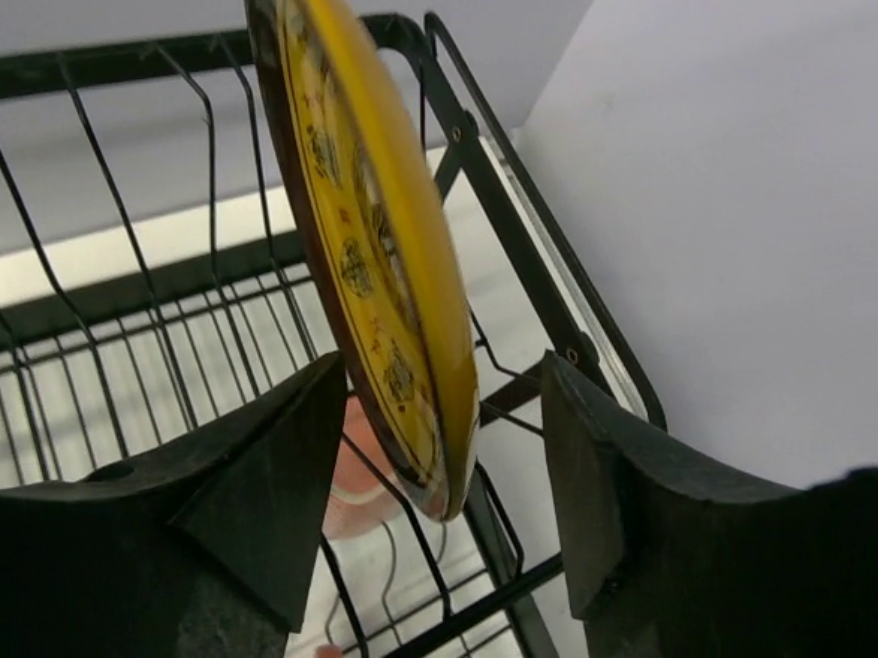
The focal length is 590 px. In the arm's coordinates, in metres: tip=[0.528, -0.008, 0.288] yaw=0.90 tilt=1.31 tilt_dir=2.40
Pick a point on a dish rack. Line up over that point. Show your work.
Dish rack: at (93, 373)
Where the gripper would land: (377, 456)
Error right in the picture: about -0.168 m
Error up in the picture: about 0.062 m
Picture right, in the arm's axes = (cos(yaw), sin(yaw)) = (cos(0.90), sin(0.90)) = (0.622, 0.783)
Picture up, in the arm's axes = (-sin(yaw), cos(yaw)) = (-0.783, 0.622)
Move = error right * picture right + error up * picture up = -0.168 * (0.622, 0.783) + 0.062 * (-0.783, 0.622) = (-0.153, -0.093) m
Goal = tip + move = (0.528, -0.008) + (-0.153, -0.093) = (0.375, -0.101) m
Distance to move = sqrt((-0.153)^2 + (-0.093)^2) = 0.179 m
Lined up to begin with (within 0.02 m)? 0.179 >= 0.02, so no
